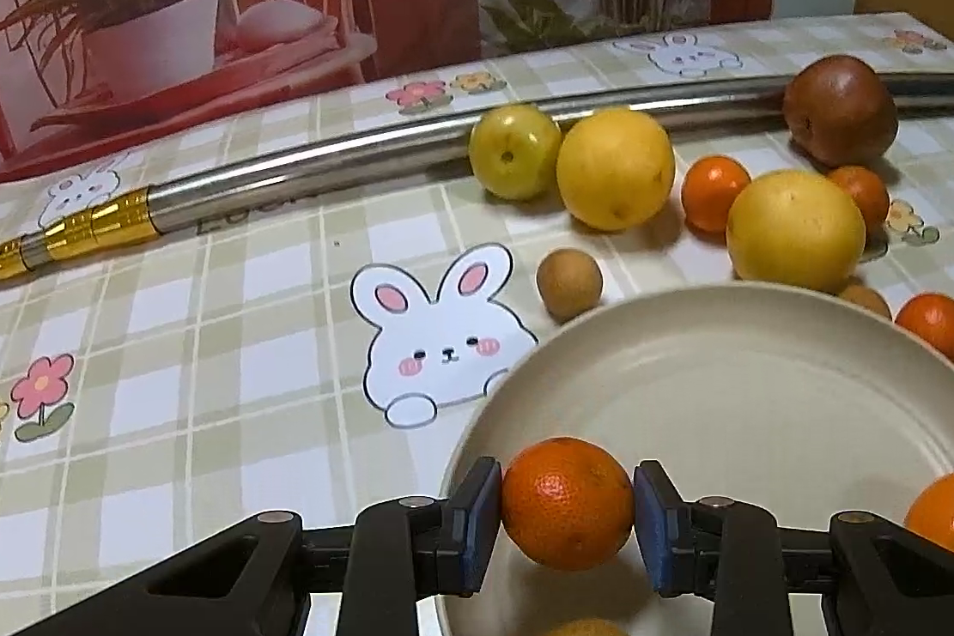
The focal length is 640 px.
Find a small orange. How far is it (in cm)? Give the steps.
Pixel: (564, 493)
Opposite edges: (567, 437), (567, 570)
Size in the image = 570 - 437 = 133 px
Actual size ≈ 3.2 cm
Depth = focal length × actual size / size in the image = 640 × 3.2 / 133 = 15.4 cm
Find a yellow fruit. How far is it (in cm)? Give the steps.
Pixel: (616, 165)
Opposite edges: (603, 110), (627, 228)
Size in the image = √((627 - 603)² + (228 - 110)²) = 120 px
Actual size ≈ 5.5 cm
Depth = focal length × actual size / size in the image = 640 × 5.5 / 120 = 29.3 cm
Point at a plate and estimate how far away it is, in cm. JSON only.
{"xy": [788, 401], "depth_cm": 22.4}
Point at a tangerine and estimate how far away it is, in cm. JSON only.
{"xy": [716, 180], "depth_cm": 28.3}
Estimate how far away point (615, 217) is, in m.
0.281
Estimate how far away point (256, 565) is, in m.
0.078
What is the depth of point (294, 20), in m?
0.538
